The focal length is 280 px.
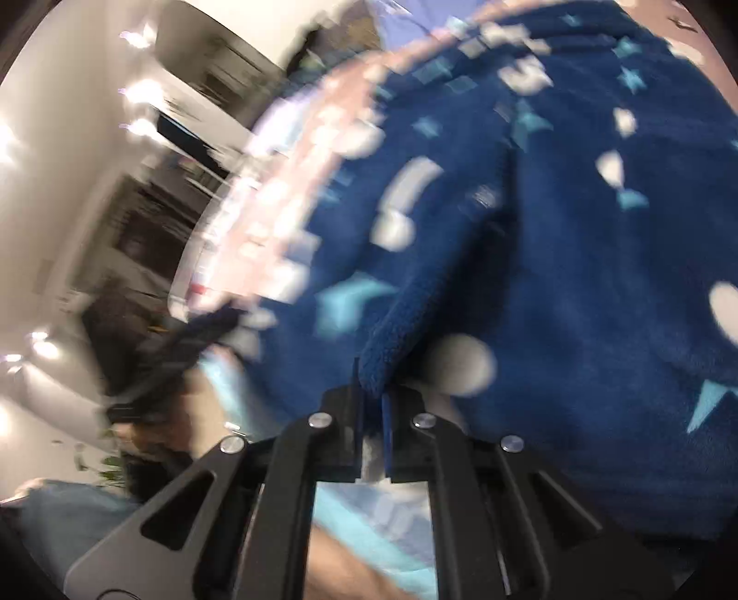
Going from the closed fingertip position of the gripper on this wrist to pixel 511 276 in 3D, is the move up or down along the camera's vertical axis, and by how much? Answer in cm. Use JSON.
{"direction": "up", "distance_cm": 4.4}

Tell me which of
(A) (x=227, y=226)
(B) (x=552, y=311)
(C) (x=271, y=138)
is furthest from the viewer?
(C) (x=271, y=138)

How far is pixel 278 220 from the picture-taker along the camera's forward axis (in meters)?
0.454

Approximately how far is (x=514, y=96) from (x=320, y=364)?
25.1cm

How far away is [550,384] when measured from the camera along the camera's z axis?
0.292 ft

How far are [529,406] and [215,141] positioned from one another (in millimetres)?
3772

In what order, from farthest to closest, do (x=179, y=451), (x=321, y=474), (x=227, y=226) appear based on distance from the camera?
(x=227, y=226)
(x=179, y=451)
(x=321, y=474)

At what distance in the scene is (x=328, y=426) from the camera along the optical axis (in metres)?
0.078

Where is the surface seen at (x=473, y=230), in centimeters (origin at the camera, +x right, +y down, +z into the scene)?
(4.9, -3.0, 12.7)

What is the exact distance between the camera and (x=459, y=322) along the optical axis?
0.124m

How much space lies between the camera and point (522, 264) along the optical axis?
116 mm

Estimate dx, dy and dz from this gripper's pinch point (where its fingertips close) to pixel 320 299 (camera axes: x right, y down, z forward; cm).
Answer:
(-3.7, -3.2, 7.6)

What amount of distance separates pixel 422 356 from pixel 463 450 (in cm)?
6.4

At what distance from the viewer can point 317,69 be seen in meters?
1.020

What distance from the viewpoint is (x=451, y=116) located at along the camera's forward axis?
0.211m

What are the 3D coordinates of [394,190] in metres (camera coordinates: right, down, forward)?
(0.019, -0.080, 0.211)

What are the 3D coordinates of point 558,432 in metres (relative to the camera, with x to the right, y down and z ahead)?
(0.070, 0.052, 0.079)

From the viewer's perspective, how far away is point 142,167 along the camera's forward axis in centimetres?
295.9

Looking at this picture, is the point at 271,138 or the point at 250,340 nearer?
the point at 250,340

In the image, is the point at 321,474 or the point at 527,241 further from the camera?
the point at 527,241

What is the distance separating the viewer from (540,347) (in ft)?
0.319

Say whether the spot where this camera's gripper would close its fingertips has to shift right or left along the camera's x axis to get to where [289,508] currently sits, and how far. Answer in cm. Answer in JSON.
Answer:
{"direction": "left", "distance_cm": 1.8}

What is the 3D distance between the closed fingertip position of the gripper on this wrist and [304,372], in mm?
70

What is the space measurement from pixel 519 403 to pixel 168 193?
4826mm

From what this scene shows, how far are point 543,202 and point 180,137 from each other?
166.77 inches

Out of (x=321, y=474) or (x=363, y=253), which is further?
(x=363, y=253)

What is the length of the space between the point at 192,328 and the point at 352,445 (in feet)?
0.810
